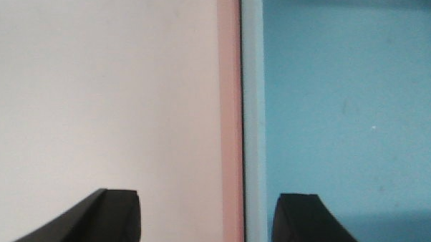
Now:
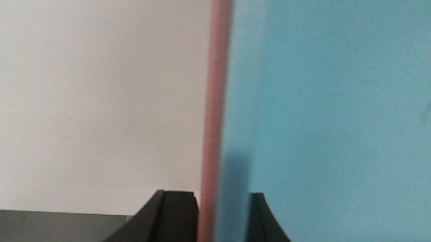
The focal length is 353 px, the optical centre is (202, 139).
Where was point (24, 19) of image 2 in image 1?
[108, 160]
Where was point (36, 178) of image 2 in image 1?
out of view
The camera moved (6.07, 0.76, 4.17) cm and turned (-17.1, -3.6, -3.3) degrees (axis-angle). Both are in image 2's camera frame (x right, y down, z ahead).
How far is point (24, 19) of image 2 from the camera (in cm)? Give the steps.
Same point in image 1: (108, 160)
Lens distortion: small
Without the rotation = (108, 160) rotated by (17.1, 3.6, 3.3) degrees = (131, 48)
Disparity in x = 131 − 24 = 107 px
Pixels from centre = 131 − 202 = -71 px
Depth = (focal length × move right − pixels from centre × move ahead) ÷ disparity = (353 × 6.07 − (-71) × 4.17) ÷ 107 = (2142.71 − (-296.07)) ÷ 107 = 2438.78 ÷ 107 = 22.8 cm
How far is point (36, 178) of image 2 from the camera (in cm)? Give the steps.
Same point in image 1: out of view, so can't triangulate
Estimated depth ≈ 26.8 cm
